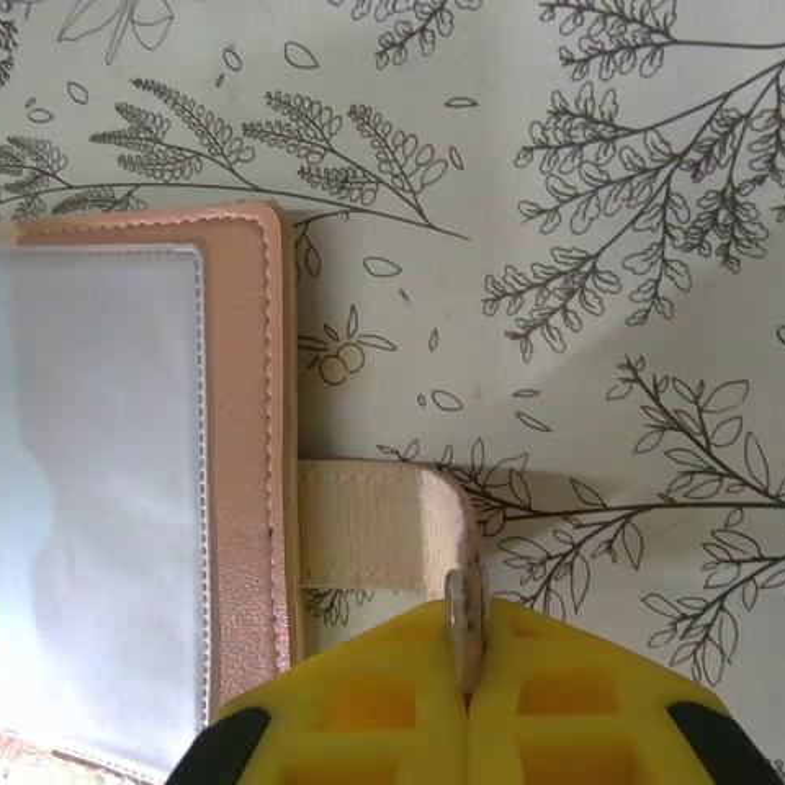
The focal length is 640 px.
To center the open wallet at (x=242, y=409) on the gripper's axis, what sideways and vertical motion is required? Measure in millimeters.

Shift 36 millimeters to the left and 26 millimeters up.

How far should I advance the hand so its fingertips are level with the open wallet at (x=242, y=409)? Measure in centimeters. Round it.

2 centimeters in the pointing direction.

